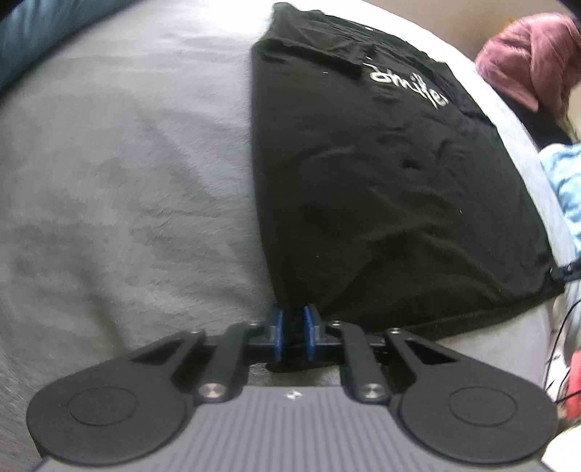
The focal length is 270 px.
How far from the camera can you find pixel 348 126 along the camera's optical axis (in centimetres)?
22.1

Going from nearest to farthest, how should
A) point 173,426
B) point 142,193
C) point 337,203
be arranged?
point 173,426 → point 142,193 → point 337,203

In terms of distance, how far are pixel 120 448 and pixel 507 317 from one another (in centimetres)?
29.8

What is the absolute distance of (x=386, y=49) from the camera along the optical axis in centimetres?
35.6

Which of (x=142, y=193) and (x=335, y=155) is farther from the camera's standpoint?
(x=335, y=155)

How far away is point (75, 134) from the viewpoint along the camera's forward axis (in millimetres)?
140

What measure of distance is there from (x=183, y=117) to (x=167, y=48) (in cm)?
12.5

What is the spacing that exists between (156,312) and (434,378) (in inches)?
4.95

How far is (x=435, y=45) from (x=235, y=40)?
693mm

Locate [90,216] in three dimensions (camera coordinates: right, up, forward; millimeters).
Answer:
(-121, 19, 129)

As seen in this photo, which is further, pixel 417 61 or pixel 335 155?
pixel 417 61

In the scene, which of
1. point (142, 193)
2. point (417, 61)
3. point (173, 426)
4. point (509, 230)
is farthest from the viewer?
point (417, 61)

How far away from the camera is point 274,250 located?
0.524ft

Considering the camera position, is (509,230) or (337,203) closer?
(337,203)

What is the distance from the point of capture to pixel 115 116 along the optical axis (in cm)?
15.7

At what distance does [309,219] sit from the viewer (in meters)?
0.175

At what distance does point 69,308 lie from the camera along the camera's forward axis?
106 millimetres

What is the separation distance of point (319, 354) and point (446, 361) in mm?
45

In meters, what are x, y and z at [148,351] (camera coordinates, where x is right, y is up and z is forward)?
(-0.047, -0.034, 0.075)

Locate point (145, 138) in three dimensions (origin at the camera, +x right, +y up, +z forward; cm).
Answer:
(-10.4, 7.7, 15.8)

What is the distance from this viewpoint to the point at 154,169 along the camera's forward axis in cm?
15.3

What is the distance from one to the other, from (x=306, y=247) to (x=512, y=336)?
0.758 ft

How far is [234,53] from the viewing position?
22.4cm
